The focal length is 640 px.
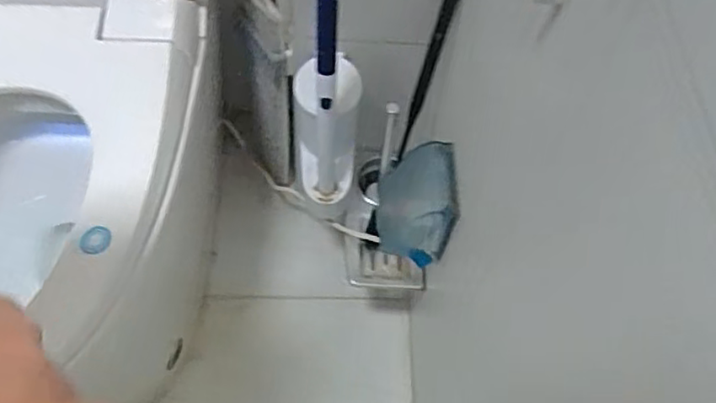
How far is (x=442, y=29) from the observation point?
786mm

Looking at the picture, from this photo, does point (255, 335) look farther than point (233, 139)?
No

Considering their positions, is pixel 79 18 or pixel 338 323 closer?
pixel 79 18

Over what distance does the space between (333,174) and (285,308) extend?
264 millimetres

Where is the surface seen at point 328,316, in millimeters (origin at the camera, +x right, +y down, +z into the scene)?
(-48, 185, 1031)

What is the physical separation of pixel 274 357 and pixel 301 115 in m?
0.397

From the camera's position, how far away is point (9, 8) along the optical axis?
751mm

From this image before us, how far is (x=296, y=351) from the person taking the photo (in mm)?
1010

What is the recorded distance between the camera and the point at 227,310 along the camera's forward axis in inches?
40.54

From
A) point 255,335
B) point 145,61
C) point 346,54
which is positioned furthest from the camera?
point 255,335

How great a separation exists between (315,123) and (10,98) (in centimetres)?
36.6

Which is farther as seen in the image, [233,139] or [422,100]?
[233,139]

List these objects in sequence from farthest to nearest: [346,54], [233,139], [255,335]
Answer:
1. [233,139]
2. [255,335]
3. [346,54]

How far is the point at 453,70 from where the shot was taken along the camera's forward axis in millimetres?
808

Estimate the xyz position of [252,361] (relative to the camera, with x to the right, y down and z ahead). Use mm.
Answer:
(-165, 249, 1001)

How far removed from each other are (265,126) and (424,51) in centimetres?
32.4

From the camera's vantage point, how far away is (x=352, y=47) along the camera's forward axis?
84.1 cm

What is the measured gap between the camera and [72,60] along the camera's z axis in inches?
29.09

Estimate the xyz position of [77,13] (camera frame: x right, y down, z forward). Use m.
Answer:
(-0.332, -0.223, 0.761)

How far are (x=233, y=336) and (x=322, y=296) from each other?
0.503 ft

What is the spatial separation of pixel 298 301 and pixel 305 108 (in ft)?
1.172

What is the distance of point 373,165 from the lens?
40.11 inches

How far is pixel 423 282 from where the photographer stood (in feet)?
2.955
